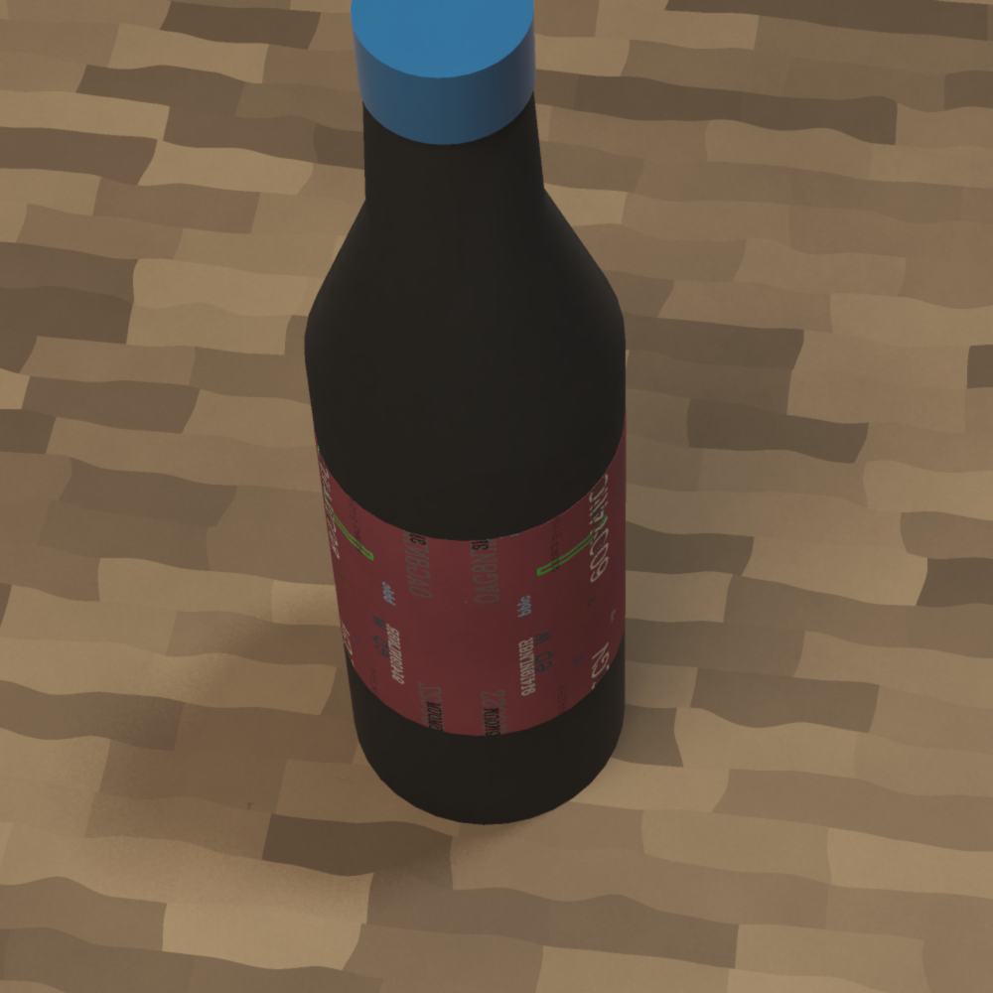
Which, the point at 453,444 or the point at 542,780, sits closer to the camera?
the point at 453,444

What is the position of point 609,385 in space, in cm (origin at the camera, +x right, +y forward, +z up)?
(2.1, 61.8, 2.0)

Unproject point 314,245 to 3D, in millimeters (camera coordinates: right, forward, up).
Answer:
(-44, 813, 61)

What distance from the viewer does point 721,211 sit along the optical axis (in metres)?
0.815

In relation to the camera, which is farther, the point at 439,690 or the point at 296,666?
the point at 296,666

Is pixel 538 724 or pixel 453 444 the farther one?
pixel 538 724

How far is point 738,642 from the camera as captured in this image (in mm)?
749

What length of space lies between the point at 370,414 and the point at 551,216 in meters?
0.049

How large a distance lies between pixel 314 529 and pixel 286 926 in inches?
3.93

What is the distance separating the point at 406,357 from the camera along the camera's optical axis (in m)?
0.597

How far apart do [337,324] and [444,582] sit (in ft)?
0.202

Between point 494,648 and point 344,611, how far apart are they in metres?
0.039

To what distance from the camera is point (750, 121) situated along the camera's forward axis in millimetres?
829

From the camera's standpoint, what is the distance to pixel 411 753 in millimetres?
708

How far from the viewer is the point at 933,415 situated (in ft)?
2.560

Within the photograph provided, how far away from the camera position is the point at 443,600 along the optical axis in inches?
25.52

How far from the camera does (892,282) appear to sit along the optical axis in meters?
0.801

